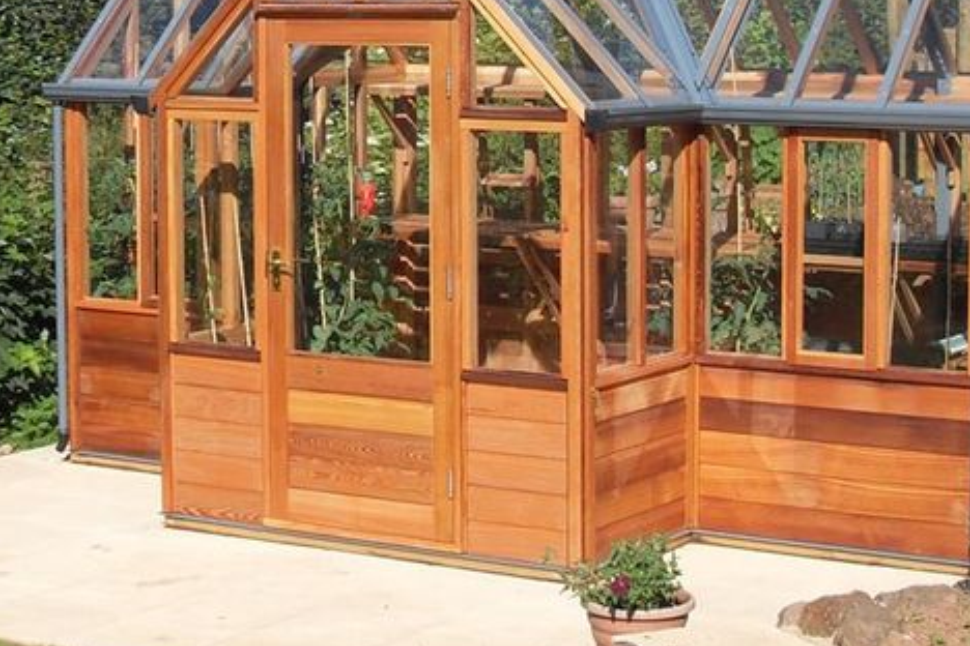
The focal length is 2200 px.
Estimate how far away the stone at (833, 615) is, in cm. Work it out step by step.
Edges: (777, 624), (873, 599)
Physical size ≈ 37.3 cm
Size in the image = √((873 − 777)² + (624 − 599)²) = 99 px
Distance from the camera = focal length × physical size / size in the image = 2200 × 37.3 / 99 = 828.9 cm
